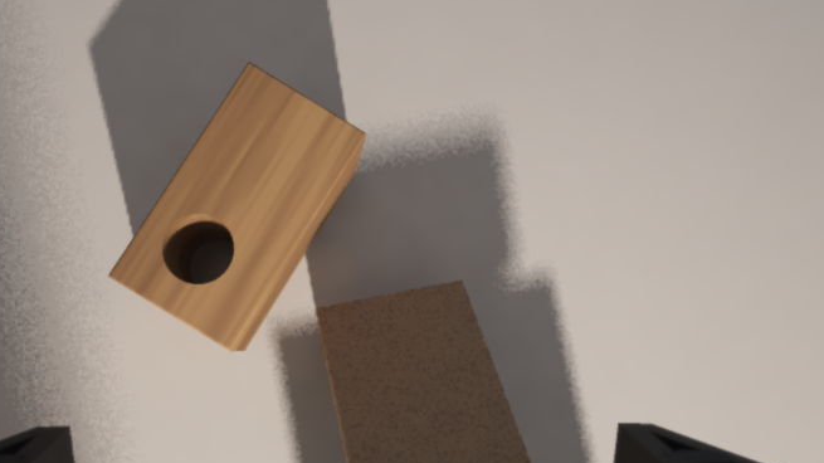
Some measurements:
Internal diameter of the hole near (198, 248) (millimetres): 18
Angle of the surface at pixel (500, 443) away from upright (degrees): 56
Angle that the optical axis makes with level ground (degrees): 78
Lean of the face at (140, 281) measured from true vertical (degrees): 90
